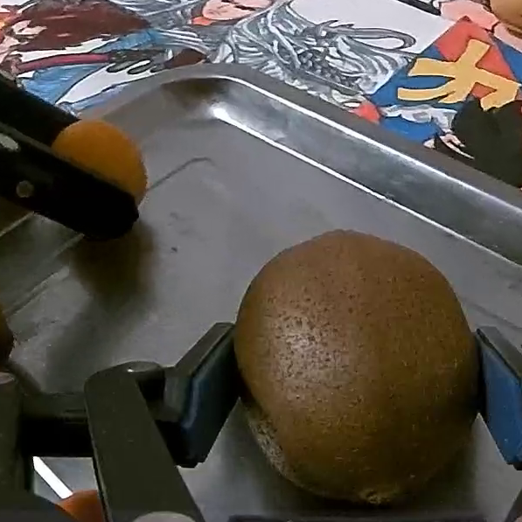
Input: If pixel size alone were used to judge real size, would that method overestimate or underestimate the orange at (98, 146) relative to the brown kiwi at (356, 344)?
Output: Underestimate.
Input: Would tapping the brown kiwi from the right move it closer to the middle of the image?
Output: Yes.
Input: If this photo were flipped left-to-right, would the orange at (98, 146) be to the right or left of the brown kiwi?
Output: Right.
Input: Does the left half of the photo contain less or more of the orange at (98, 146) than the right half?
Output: More.
